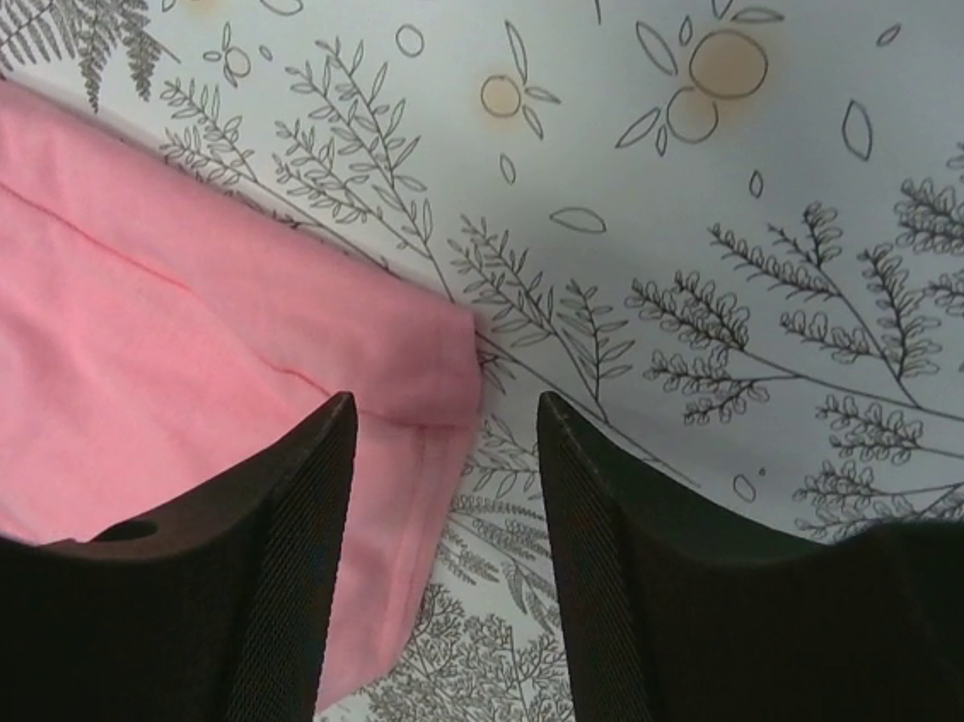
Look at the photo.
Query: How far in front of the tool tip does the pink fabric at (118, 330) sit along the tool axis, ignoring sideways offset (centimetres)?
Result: The pink fabric at (118, 330) lies ahead of the gripper tips, along the gripper axis, by 3.7 centimetres.
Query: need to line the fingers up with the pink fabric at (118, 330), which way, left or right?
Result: With respect to the fingers, the pink fabric at (118, 330) is located on the left.
